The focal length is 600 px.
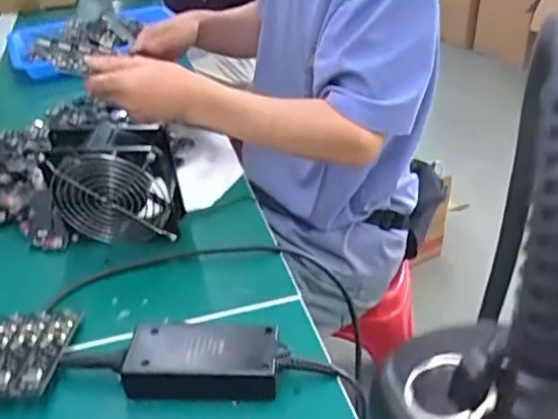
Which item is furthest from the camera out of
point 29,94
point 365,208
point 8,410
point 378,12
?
point 29,94

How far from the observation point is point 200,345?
458mm

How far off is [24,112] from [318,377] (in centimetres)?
84.2

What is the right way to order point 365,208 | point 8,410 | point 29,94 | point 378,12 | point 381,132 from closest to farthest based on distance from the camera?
point 8,410
point 378,12
point 381,132
point 365,208
point 29,94

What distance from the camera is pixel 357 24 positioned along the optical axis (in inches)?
25.81

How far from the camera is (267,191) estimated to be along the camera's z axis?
0.93 metres

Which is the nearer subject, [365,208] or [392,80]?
[392,80]

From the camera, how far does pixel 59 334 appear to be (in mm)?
498

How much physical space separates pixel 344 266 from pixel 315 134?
0.802ft

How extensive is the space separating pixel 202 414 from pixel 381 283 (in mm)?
512

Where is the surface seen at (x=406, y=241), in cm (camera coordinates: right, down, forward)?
(19.8, 5.0, 92.2)

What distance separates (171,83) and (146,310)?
0.27m

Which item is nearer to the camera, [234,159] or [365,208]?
[234,159]

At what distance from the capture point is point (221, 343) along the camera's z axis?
1.497 feet

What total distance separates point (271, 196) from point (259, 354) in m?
0.50

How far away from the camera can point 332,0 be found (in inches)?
26.88

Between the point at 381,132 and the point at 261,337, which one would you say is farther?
the point at 381,132

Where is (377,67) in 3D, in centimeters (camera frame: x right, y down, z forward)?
(11.2, -16.1, 67.5)

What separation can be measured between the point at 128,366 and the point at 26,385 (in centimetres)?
7.7

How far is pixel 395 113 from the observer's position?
27.50 inches

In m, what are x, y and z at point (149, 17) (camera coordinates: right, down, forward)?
(-0.262, -0.388, 1.220)

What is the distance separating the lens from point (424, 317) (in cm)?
208.2

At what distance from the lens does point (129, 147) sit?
56.2 cm
